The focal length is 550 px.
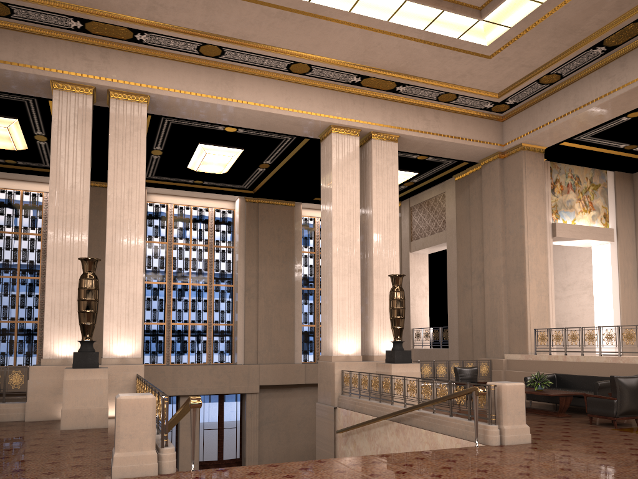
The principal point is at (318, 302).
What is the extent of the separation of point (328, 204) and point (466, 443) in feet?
22.3

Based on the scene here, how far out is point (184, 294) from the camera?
18.3 meters

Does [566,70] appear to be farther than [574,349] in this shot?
No

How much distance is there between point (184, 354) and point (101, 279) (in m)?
3.58

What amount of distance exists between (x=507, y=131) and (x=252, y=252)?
8.87 metres

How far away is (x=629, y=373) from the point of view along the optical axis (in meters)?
10.5

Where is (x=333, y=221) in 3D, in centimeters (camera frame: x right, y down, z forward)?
(33, -183, 1245)

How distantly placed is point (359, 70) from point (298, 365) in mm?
9930

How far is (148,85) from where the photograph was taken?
1094 centimetres

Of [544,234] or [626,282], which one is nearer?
[544,234]

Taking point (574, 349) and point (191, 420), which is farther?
point (574, 349)

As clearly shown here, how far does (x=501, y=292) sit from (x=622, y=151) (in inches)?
205

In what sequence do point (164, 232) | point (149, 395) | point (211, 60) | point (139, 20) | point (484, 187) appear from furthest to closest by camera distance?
point (164, 232) > point (484, 187) > point (211, 60) > point (139, 20) > point (149, 395)

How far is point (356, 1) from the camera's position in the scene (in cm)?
960

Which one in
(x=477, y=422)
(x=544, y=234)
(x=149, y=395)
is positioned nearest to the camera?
(x=149, y=395)

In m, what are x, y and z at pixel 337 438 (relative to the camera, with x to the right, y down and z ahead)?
(0.39, 2.91, 11.72)

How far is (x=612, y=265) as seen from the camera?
1568 cm

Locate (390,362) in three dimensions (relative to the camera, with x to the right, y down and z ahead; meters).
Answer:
(1.48, 1.23, 11.25)

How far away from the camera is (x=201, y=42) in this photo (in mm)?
10747

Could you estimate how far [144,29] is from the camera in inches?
406

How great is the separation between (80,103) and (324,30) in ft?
16.1

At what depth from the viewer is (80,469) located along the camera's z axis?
5.90 m

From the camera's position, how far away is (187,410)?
20.8 ft
